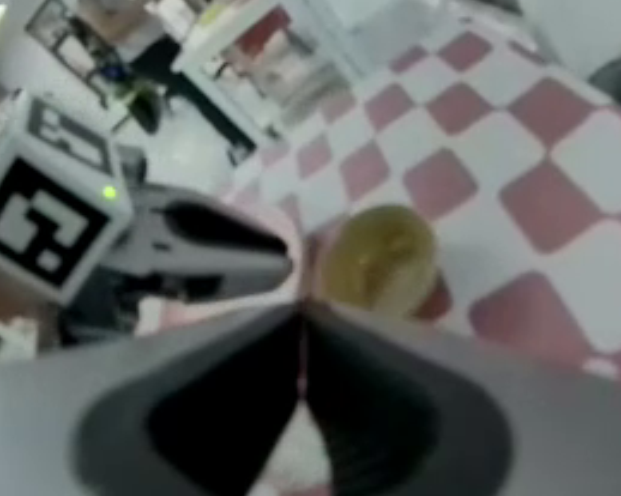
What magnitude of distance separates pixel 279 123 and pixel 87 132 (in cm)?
206.3

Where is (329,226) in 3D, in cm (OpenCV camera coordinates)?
(2.4, -2.6, 44.9)

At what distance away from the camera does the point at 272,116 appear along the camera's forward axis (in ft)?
7.298

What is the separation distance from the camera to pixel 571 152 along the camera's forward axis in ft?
0.928

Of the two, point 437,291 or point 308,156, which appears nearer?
point 437,291

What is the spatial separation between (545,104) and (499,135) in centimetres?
6.0

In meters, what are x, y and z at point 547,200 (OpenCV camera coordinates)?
(0.209, -0.031, 0.286)

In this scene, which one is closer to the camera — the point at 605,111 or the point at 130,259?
the point at 130,259

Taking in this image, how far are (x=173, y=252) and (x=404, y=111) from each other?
0.378 meters

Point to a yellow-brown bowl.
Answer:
(377, 257)

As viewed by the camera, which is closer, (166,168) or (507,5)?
(507,5)

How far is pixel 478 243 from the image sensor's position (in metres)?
0.316

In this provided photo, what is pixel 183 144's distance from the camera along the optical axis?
10.229 ft

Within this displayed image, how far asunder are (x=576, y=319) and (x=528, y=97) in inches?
9.47

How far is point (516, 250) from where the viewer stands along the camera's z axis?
29.0 cm

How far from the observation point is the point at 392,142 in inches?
17.55

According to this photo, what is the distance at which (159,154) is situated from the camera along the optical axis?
11.175 feet

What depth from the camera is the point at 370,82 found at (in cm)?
53.9
